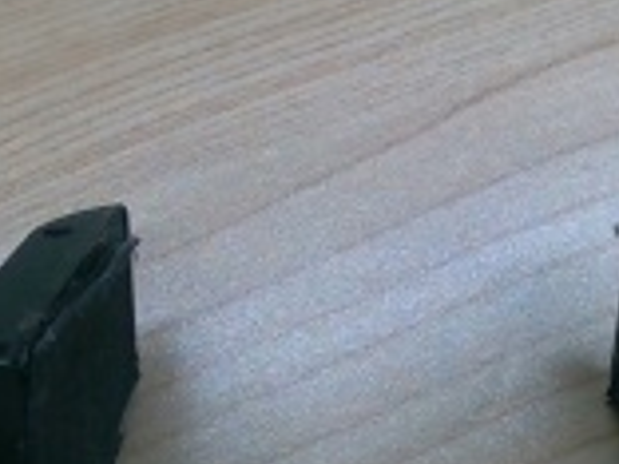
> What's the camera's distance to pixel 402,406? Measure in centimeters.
10.6
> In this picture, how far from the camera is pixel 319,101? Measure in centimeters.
12.9
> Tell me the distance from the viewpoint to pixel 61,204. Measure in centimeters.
11.9
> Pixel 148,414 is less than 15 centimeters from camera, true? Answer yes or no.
yes
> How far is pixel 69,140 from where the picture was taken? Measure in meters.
0.124
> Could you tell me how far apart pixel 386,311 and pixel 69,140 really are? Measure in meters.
0.052
